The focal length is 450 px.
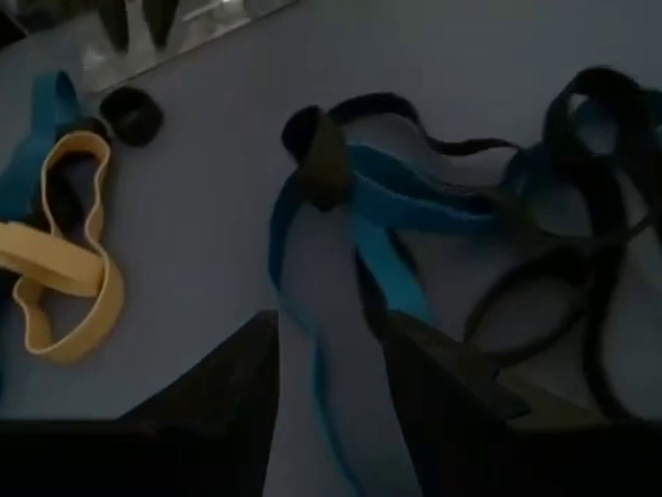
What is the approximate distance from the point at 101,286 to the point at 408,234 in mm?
152

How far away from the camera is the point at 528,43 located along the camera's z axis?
259mm

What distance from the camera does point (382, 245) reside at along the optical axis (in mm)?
180

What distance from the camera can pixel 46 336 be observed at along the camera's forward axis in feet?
0.698

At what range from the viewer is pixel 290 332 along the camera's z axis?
0.625ft

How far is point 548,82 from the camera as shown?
0.786 ft

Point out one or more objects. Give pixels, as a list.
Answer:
- teal band (379, 262)

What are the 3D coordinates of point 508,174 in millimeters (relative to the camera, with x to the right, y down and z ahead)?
(73, -31, 194)

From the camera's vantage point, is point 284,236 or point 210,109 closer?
point 284,236

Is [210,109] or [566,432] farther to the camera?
[210,109]

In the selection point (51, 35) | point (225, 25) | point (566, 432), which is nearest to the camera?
point (566, 432)

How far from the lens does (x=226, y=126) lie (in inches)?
11.04

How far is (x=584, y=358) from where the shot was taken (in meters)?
0.156

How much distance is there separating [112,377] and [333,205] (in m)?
0.127

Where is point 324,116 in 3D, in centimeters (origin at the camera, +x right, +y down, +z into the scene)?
(-0.3, -5.3, 18.2)

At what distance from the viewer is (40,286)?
0.763 ft

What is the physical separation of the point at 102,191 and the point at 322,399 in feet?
0.647

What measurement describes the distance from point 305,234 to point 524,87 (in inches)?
5.42
